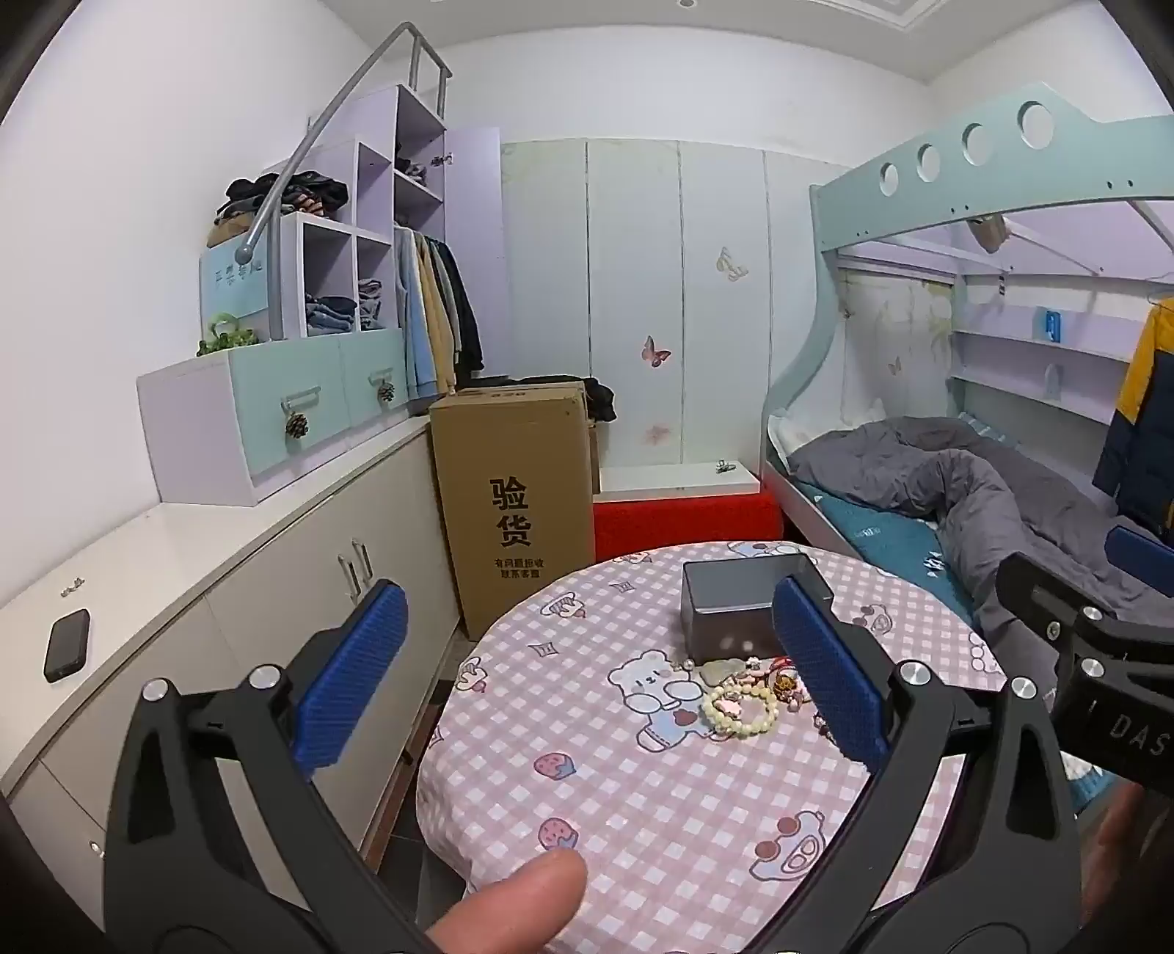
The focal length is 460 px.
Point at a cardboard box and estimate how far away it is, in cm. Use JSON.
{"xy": [511, 448], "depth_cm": 125.3}
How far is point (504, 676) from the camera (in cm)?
39.6
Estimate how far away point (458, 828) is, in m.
0.23
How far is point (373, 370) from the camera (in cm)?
112.5
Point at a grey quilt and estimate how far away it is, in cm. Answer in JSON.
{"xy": [952, 485], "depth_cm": 102.4}
